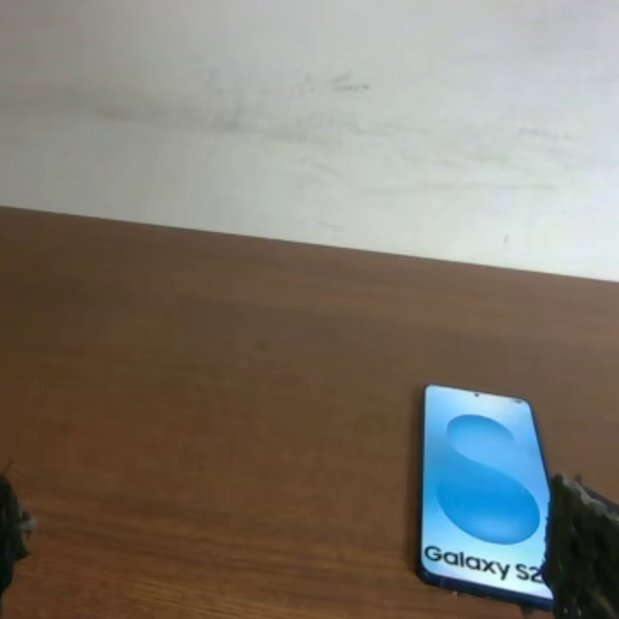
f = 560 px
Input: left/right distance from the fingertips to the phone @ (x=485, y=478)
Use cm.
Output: 11.4 right
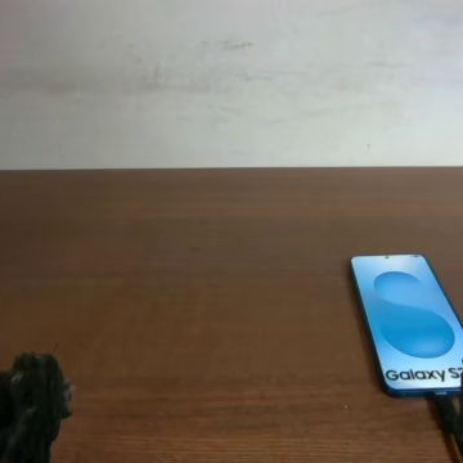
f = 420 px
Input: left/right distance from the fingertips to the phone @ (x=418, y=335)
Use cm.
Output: 11.6 right
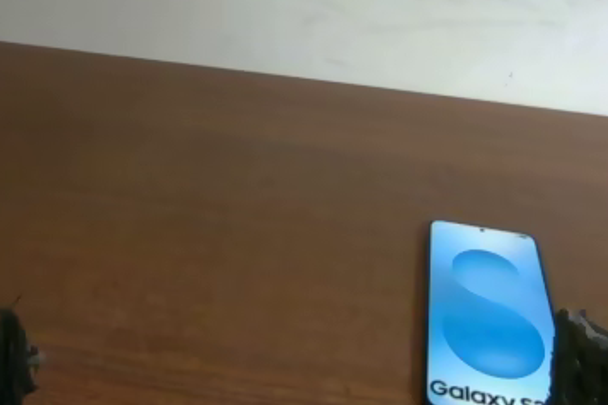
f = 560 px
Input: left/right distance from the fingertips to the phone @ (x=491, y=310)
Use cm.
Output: 11.5 right
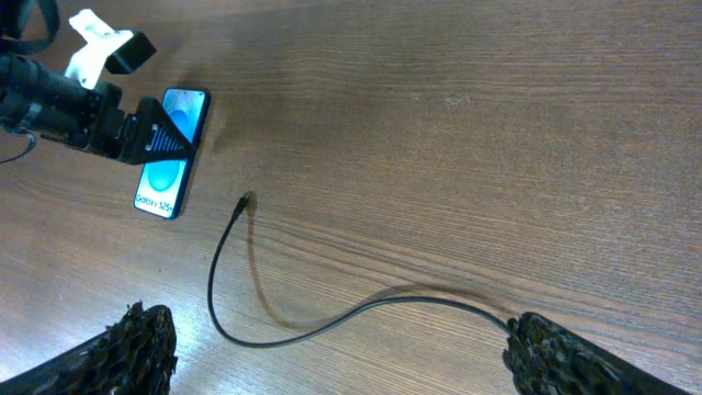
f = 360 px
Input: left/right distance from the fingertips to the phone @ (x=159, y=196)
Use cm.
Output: 23.0 left
